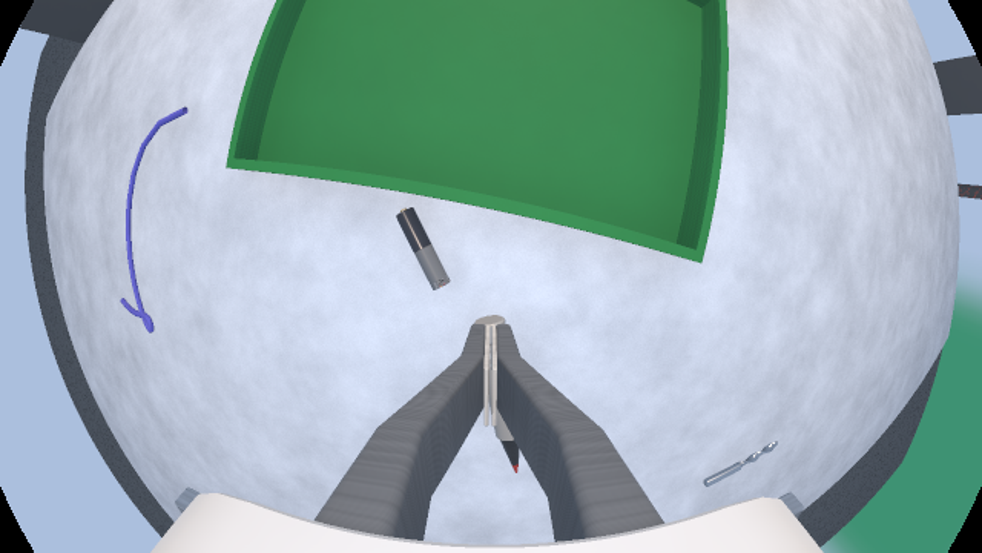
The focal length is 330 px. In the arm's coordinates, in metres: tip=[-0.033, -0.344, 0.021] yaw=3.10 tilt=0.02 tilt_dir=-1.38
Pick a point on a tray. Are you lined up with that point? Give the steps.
Tray: pixel (502, 108)
Spot straight below the gripper: (491, 328)
Error right in the image ≈ 0.004 m
Error up in the image ≈ 0.113 m
Image right, in the arm's axes = (cos(yaw), sin(yaw)) = (cos(3.10), sin(3.10)) = (-0.999, 0.042)
Image up, in the arm's axes = (-sin(yaw), cos(yaw)) = (-0.042, -0.999)
Move = error right × image right + error up × image up = 0.004 × (-0.999, 0.042) + 0.113 × (-0.042, -0.999) = (-0.009, -0.113) m
New position = tip + move = (-0.033, -0.344) + (-0.009, -0.113) = (-0.042, -0.457) m
Distance to move = √((-0.009)² + (-0.113)²) = 0.113 m
Lined up (within 0.02 m)? 0.113 ≥ 0.02, so no
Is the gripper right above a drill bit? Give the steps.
Drill bit: pixel (737, 466)
Spot straight below the gripper: (491, 328)
Error right in the image ≈ 0.220 m
Error up in the image ≈ -0.145 m
Image right, in the arm's axes = (cos(yaw), sin(yaw)) = (cos(3.10), sin(3.10)) = (-0.999, 0.042)
Image up, in the arm's axes = (-sin(yaw), cos(yaw)) = (-0.042, -0.999)
Move = error right × image right + error up × image up = 0.220 × (-0.999, 0.042) + (-0.145) × (-0.042, -0.999) = (-0.214, 0.154) m
New position = tip + move = (-0.033, -0.344) + (-0.214, 0.154) = (-0.247, -0.190) m
Distance to move = √((-0.214)² + 0.154²) = 0.264 m
Lined up (within 0.02 m)? 0.264 ≥ 0.02, so no
